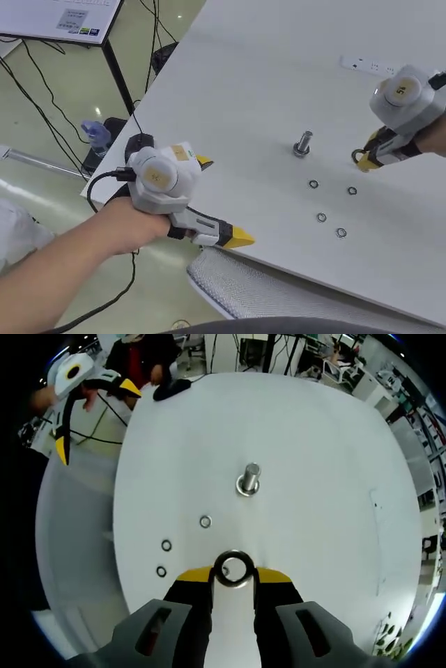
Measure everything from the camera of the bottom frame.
Which has the lower depth value, the spot at (292,461) or the metal washer located at (232,567)? Answer: the metal washer located at (232,567)
Checking: how far is the spot at (341,460) from my camera right now? Answer: 9.8 in
Camera-to-spot at (181,563) range? Answer: 8.0 in
depth of the spot at (179,484) Answer: 9.1 in
What's the depth to the spot at (253,514)? Answer: 8.7 in
What distance is the spot at (302,389) from the camera at? Answer: 12.2 in
Is distance camera to the spot at (311,410) smaller than 8 in? Answer: no
